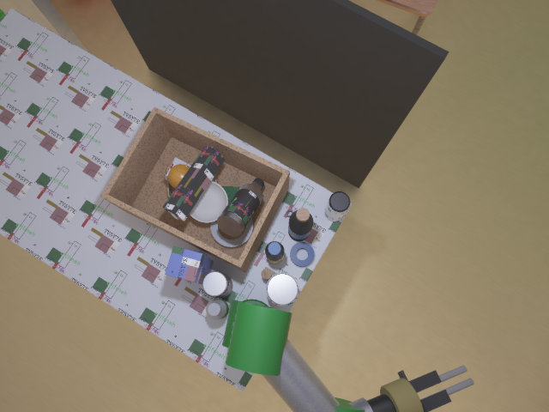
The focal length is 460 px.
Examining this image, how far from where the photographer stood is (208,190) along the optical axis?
120.3cm

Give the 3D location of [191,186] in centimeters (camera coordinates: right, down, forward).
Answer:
(-19.6, -4.6, 108.7)

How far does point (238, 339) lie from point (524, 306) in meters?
1.802

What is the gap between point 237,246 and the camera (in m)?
1.229

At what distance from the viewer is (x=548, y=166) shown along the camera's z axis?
220.8 centimetres

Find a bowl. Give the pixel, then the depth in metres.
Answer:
(210, 203), 1.203 metres

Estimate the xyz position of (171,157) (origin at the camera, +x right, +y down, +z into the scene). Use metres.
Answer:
(-0.293, -0.137, 1.300)

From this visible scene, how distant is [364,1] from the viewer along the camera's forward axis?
2.412 metres

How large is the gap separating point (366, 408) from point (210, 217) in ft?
1.961

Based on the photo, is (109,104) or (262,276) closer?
(262,276)

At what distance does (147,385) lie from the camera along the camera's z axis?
201.9 centimetres

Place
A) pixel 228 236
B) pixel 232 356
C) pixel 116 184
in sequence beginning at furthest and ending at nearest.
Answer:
pixel 228 236 → pixel 116 184 → pixel 232 356

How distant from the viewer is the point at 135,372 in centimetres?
203.2

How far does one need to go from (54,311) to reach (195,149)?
1.279m

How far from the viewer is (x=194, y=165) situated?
3.667 ft

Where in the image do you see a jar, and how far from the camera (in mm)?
[282,289], 1127 mm

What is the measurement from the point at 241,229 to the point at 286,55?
25.10 inches

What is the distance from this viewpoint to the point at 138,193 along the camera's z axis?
127.6 centimetres

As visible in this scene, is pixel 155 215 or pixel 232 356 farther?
pixel 155 215
